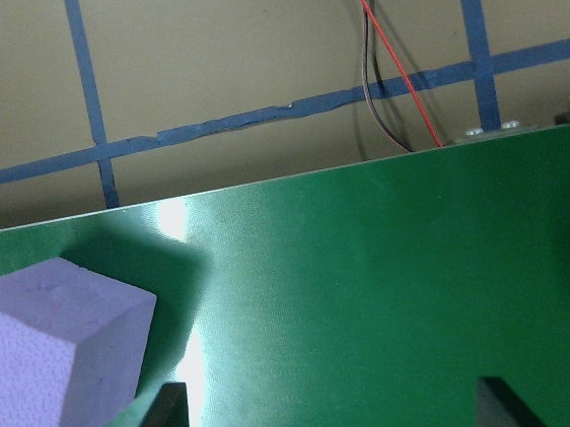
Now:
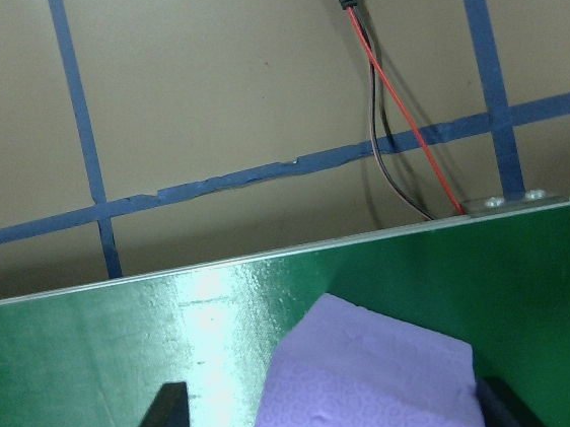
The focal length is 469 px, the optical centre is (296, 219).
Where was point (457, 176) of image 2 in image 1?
[442, 121]
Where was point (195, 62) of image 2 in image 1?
[196, 8]
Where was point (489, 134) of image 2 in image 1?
[472, 81]
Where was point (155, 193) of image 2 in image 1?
[155, 134]
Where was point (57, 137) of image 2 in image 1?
[58, 79]
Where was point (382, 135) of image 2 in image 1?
[373, 81]
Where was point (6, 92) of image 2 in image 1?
[7, 35]
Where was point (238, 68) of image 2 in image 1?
[238, 14]
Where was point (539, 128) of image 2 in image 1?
[517, 76]
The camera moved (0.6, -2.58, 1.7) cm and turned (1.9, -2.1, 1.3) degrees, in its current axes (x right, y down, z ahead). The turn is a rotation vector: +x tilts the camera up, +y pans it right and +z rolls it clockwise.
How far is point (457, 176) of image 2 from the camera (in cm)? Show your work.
Same point in image 1: (442, 121)
Lens distortion: small
With the camera's turn undone = (442, 121) rotated by (-1.9, 2.1, -1.3) degrees = (458, 133)
Shift in y = 133 - 176 = -43 px
Pixels from centre = 133 - 219 = -86 px
Depth = (focal length · move down - pixels from centre · move ahead) / shift = (469 · (-2.58) - (-86) · 1.7) / (-43) = (-1210.02 - (-146.2)) / (-43) = -1063.82 / (-43) = 24.7 cm
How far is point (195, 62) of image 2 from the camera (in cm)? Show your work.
Same point in image 1: (196, 8)
Lens distortion: small
With the camera's turn undone = (196, 8) rotated by (-1.9, 2.1, -1.3) degrees = (211, 30)
Shift in y = 30 - 62 = -32 px
Pixels from centre = 30 - 219 = -189 px
Depth = (focal length · move down - pixels from centre · move ahead) / shift = (469 · (-2.58) - (-189) · 1.7) / (-32) = (-1210.02 - (-321.3)) / (-32) = -888.72 / (-32) = 27.8 cm
